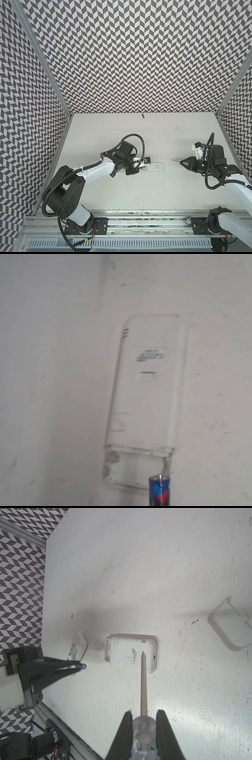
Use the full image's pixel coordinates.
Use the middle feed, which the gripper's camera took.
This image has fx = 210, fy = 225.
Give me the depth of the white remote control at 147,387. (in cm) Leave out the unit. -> 17.5
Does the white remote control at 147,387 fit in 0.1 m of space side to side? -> yes
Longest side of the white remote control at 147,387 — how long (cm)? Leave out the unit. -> 13.9
